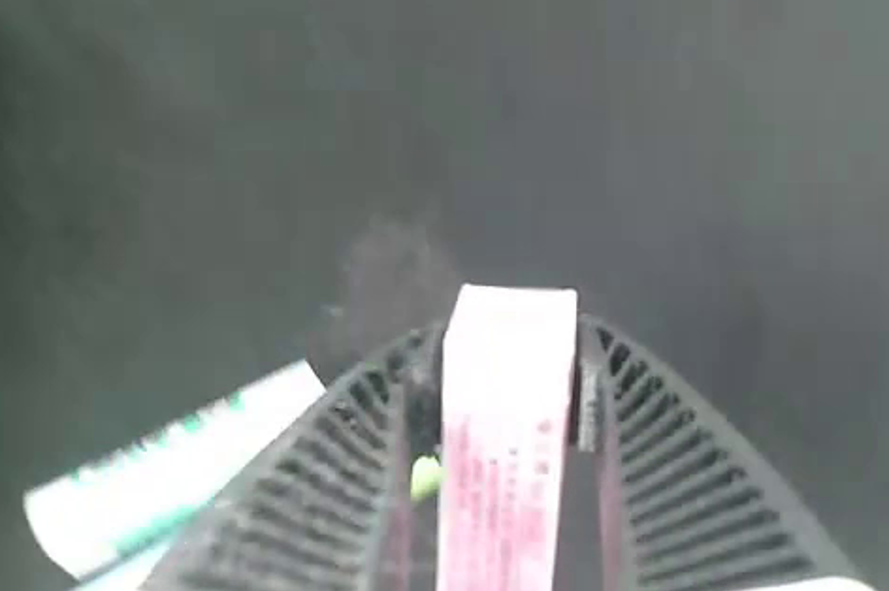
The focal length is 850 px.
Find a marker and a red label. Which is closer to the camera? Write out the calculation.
Marker: at (153, 488), depth ≈ 24.5 cm
Red label: at (505, 484), depth ≈ 12.2 cm
Comparison: 12.2 < 24.5
Closer: red label
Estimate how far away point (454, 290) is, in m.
0.299
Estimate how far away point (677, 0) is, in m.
0.362
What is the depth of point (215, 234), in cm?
28.1
